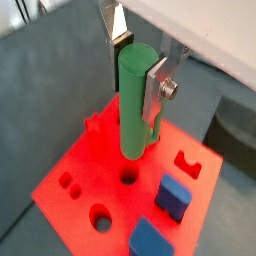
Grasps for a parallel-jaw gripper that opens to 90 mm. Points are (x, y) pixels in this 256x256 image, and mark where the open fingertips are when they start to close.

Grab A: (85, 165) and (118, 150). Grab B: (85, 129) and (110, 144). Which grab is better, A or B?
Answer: B

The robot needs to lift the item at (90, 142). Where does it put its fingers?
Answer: [[82, 143], [112, 131]]

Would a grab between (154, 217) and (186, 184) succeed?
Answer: Yes

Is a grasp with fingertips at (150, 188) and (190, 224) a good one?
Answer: Yes

